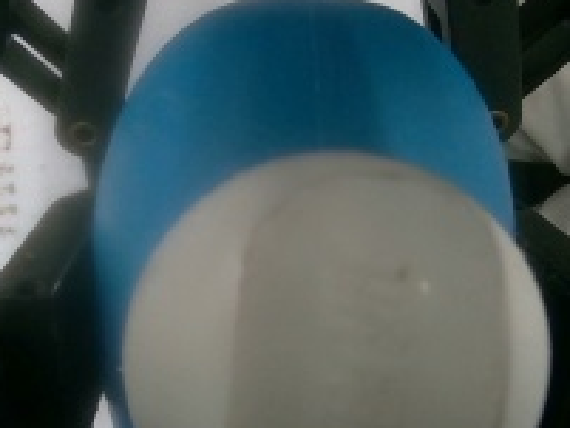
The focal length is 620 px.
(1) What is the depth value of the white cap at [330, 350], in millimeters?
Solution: 61 mm
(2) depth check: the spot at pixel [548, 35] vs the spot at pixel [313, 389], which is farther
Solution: the spot at pixel [548, 35]
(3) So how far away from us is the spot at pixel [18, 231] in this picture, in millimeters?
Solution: 330 mm
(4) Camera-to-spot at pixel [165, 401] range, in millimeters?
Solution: 63 mm
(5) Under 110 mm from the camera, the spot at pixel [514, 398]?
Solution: yes
